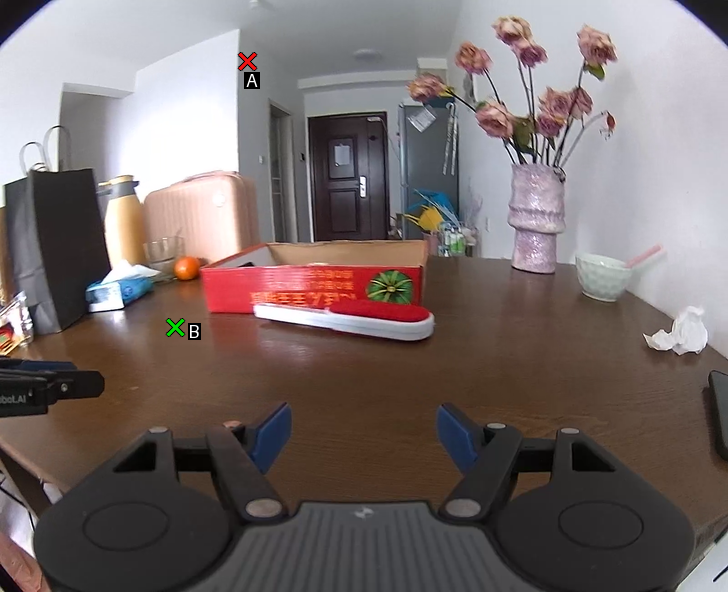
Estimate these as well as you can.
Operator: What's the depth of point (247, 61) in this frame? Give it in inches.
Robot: about 93.6 inches
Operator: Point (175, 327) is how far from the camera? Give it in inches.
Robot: about 17.4 inches
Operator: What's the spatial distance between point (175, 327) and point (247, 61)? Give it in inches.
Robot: about 132.0 inches
